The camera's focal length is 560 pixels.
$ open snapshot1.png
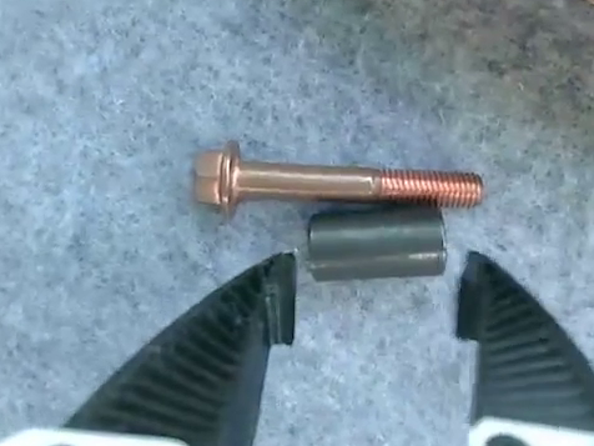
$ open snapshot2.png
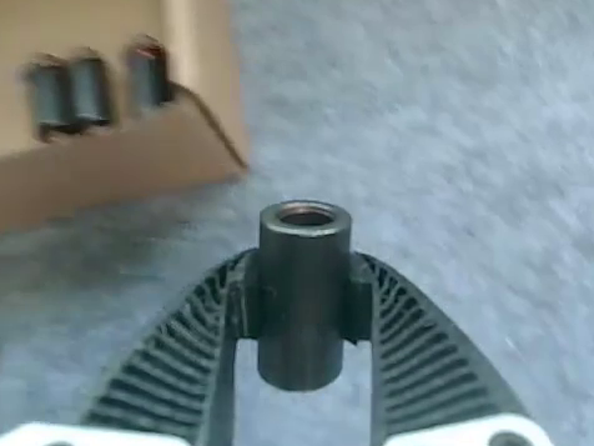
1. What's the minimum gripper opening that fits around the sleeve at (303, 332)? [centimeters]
1.8 cm
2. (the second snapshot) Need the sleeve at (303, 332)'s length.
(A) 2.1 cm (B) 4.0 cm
B
